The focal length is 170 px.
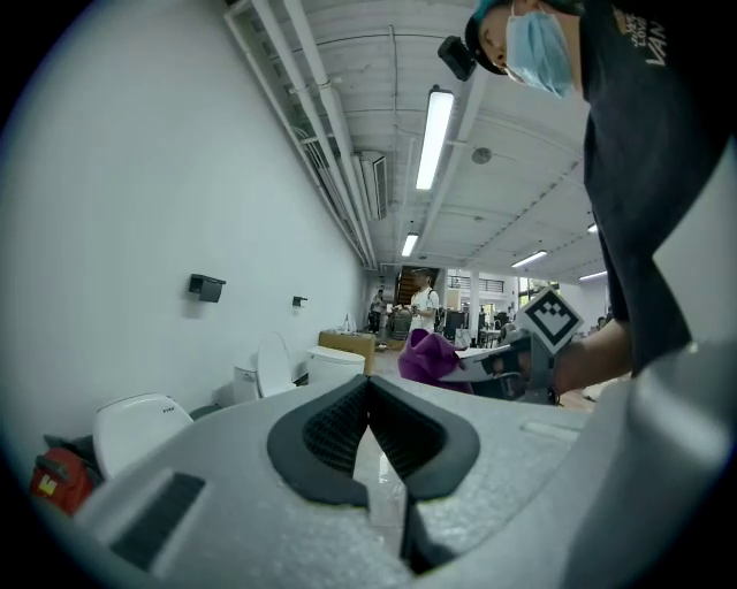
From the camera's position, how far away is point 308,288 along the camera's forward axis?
7.022 feet

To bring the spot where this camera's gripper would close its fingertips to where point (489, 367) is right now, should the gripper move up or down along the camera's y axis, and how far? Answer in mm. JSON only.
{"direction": "down", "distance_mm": 32}

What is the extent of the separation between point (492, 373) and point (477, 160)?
77.17 inches

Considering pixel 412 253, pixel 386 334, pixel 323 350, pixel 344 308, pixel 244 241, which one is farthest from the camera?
pixel 386 334

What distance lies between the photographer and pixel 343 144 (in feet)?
4.414

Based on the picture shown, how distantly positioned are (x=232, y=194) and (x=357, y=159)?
4.424 ft

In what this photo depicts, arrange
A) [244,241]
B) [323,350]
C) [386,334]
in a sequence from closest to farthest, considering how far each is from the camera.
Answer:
[244,241] < [323,350] < [386,334]

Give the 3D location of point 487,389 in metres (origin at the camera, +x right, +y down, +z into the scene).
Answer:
(0.144, 0.120, 0.173)

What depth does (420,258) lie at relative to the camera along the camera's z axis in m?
4.663

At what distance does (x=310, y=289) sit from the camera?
2.197 meters

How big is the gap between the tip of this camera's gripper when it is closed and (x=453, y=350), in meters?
0.116

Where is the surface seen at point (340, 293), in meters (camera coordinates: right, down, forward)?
(-0.615, 0.034, 3.493)

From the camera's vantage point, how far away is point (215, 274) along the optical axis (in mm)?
859

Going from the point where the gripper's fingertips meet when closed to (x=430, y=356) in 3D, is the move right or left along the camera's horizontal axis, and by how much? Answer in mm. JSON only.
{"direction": "right", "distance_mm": 61}

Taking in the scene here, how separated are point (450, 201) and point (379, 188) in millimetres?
1257

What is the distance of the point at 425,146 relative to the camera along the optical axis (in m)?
1.329

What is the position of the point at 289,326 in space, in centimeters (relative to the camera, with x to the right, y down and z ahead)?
(-88.6, 37.3, 178.1)

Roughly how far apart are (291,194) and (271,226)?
18.27 inches

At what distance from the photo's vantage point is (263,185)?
3.682ft

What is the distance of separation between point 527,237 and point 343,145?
4030 millimetres

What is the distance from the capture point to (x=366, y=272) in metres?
5.286

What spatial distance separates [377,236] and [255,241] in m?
3.256

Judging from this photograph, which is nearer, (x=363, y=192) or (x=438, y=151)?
(x=438, y=151)

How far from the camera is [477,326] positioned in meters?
4.123

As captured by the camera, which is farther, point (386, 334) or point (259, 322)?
point (386, 334)

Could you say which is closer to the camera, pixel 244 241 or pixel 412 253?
pixel 244 241

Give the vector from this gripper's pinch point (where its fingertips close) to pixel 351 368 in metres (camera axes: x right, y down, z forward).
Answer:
(-0.216, 0.802, 1.723)
